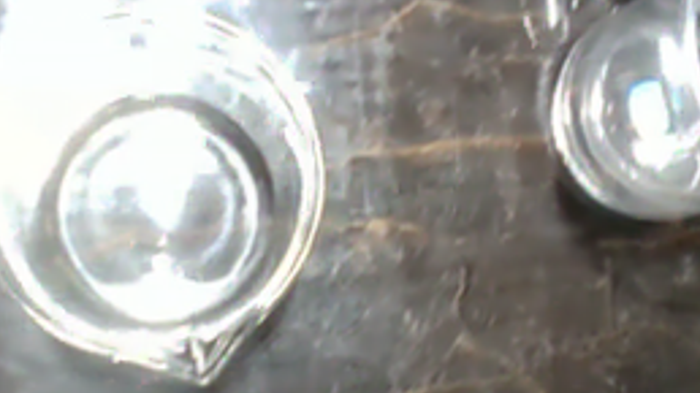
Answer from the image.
Q1. depth from camera for pixel (316, 14)
A1. 41.1 cm

Q2. pixel (511, 310) further than 18 cm from cam
Answer yes or no.
A2. yes

Q3. Range to pixel (261, 364)?
A3. 39.8 cm

Q4. Judging from the image, how far is pixel (351, 199) from pixel (511, 310)?
A4. 6.6 cm

Q5. Give the depth of pixel (278, 210) relative to the camera.
A5. 40.2 cm

Q6. Are the camera and pixel (354, 188) separated by more than 90 cm? Answer yes or no.
A6. no

Q7. Is it more than 20 cm from the camera to pixel (351, 199)? Answer yes or no.
A7. yes

Q8. What is the depth value of pixel (440, 31)?
A8. 41.6 cm

